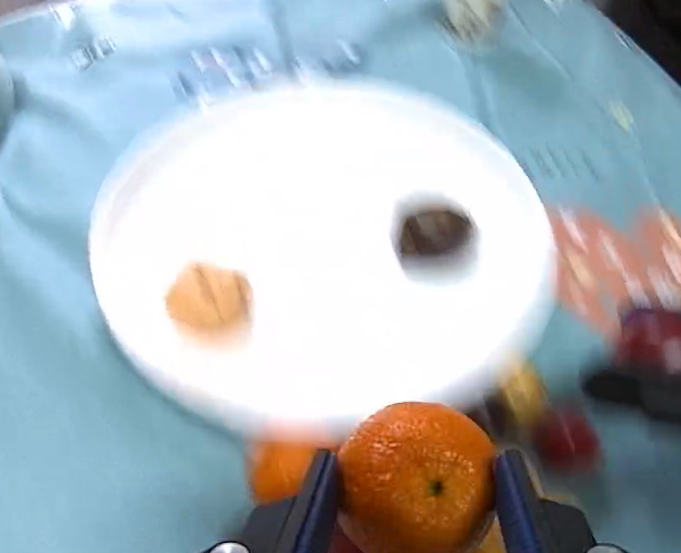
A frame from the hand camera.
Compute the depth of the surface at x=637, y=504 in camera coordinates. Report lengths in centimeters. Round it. 21 centimeters
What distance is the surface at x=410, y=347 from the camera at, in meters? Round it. 0.25 meters
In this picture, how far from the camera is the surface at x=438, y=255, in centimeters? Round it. 27 centimeters
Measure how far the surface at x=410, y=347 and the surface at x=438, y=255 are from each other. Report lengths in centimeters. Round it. 5 centimeters
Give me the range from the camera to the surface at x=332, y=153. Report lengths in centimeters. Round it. 34 centimeters
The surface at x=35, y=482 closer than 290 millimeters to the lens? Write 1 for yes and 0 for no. 1
